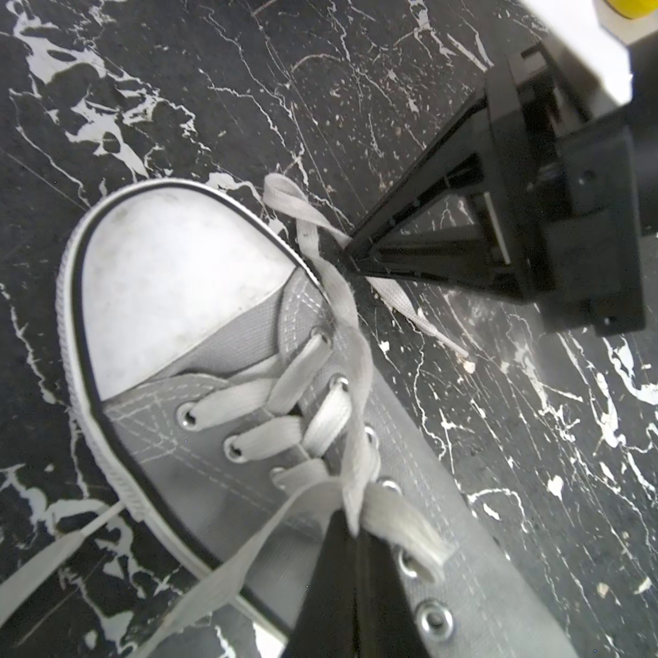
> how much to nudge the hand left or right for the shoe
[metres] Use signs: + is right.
-0.033
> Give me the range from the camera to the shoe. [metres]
0.108
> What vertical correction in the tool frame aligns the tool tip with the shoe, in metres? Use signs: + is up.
0.013
